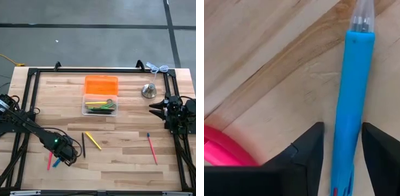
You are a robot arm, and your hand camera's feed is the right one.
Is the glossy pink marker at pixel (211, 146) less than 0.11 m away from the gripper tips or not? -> Yes.
